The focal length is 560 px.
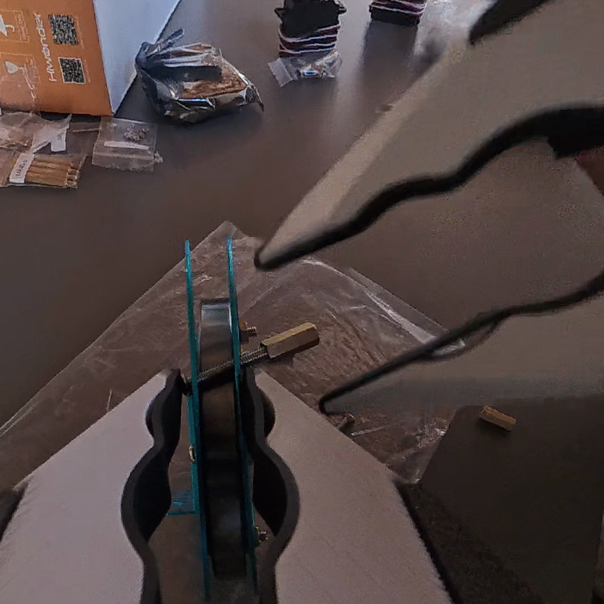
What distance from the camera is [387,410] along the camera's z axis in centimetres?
27.5

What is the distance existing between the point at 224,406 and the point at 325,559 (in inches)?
2.66

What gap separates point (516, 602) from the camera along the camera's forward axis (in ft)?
0.24

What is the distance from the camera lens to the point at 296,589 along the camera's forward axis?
0.07 metres

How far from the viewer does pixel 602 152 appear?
18.0cm

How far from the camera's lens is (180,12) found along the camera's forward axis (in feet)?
1.90

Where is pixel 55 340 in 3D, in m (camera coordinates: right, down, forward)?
(-0.130, 0.021, 0.284)

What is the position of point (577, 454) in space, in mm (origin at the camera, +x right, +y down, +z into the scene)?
(125, 74, 271)

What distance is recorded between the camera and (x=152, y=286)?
0.32m

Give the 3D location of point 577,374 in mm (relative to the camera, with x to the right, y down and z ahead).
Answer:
(59, 18, 132)

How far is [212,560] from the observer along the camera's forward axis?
0.14 meters

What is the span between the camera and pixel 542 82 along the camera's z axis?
13.3cm

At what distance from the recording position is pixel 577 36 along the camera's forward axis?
0.13 m
